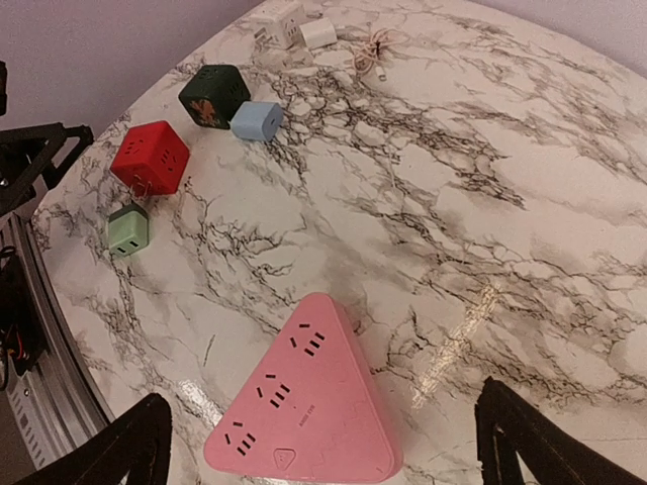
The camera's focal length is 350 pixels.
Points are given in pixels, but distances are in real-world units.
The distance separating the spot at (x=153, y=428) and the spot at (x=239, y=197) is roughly 275mm.
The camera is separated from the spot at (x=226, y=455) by 201mm.
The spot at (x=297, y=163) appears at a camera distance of 339mm.
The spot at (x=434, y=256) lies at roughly 265mm from the camera.
